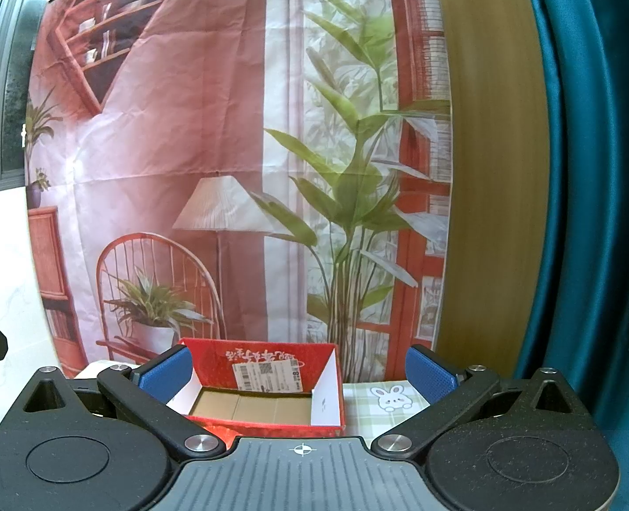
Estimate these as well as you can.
Input: Am I right that the spot at (479,393) is closer to the camera than the spot at (430,91), or not? Reply YES or NO.
Output: YES
Input: Is it more than 50 inches from the camera to the spot at (179,328)? Reply YES or NO.
Output: NO
Input: What's the distance to the spot at (334,91) from the camera position? A rough figure will do. Tell me briefly.
Output: The spot at (334,91) sits about 24 inches away.
